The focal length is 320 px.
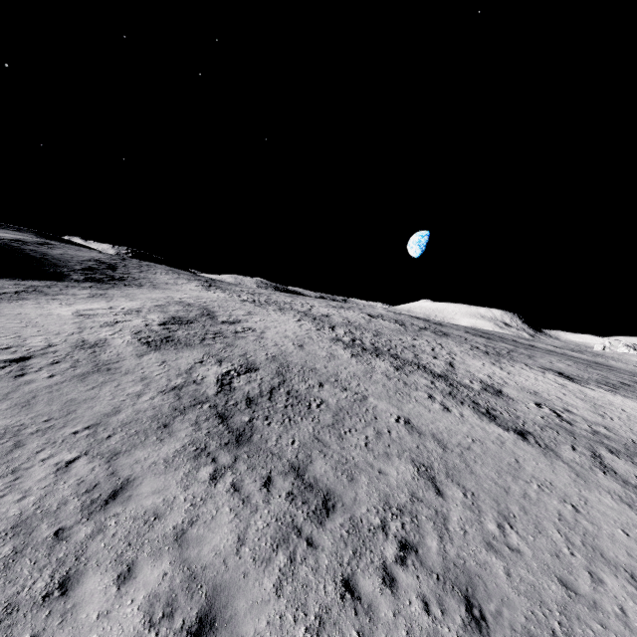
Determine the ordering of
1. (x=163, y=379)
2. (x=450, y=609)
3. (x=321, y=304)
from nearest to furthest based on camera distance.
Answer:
(x=450, y=609) < (x=163, y=379) < (x=321, y=304)

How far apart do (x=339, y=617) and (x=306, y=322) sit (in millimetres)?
32612

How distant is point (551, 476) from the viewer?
1300 cm

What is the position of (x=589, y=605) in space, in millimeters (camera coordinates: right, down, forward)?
(6606, 6994, 7758)

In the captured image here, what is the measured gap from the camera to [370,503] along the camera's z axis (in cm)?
991

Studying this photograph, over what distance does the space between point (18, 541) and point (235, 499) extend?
4.70m

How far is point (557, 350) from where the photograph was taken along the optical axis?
73.9 metres

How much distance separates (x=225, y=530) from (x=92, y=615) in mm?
2872

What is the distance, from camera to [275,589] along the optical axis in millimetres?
6918

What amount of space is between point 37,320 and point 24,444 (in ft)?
51.4

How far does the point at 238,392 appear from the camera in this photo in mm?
15695

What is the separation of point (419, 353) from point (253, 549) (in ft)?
88.0

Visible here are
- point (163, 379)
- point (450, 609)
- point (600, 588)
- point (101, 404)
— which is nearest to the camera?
point (450, 609)

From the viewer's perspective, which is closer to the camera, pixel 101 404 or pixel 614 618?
pixel 614 618

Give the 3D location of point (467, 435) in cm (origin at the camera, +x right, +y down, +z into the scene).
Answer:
(718, 564, 1537)

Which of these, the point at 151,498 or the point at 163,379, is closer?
the point at 151,498

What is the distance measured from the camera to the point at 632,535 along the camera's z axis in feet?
33.8

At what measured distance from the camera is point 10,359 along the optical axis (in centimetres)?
1467

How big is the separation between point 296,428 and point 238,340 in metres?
12.9

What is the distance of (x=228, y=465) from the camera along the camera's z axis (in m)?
10.4

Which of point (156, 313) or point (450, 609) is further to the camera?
point (156, 313)

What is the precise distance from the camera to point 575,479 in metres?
13.0

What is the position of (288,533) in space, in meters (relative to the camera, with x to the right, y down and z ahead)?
(-0.79, 5.63, 8.32)
